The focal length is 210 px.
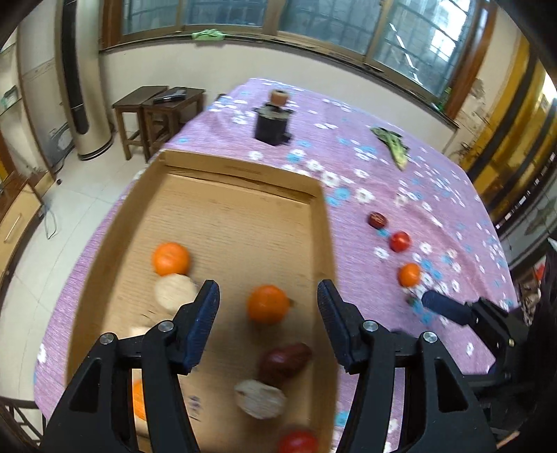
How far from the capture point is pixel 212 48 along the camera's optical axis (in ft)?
3.090

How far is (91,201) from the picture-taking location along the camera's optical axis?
3.458 ft

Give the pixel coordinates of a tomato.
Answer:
(297,441)

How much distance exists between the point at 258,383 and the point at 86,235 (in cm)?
132.5

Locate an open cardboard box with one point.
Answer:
(244,215)

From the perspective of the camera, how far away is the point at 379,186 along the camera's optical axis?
319 millimetres

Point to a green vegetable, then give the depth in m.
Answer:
(392, 146), 0.435 m

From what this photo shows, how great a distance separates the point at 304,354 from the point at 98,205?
57.39 inches

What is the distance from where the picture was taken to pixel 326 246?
21.3 cm

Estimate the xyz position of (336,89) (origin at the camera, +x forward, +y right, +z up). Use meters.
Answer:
(1.045, 0.412, 0.837)

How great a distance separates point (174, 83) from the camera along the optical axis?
1148 millimetres

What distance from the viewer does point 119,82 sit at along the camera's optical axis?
1.100 metres

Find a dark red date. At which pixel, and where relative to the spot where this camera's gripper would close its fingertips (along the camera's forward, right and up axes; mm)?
[284, 358], offset (9, 13, -62)

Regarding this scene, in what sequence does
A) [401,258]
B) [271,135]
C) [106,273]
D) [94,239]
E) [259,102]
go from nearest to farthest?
[106,273], [94,239], [401,258], [271,135], [259,102]

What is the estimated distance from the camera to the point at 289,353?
0.472ft

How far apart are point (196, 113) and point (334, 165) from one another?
1.343m

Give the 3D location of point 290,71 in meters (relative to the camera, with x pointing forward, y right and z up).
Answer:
(1.022, 0.133, 0.931)

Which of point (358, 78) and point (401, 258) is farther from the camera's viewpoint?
point (358, 78)

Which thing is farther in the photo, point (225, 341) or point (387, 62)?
point (387, 62)

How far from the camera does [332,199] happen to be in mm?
296

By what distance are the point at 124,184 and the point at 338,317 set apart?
1.523 metres
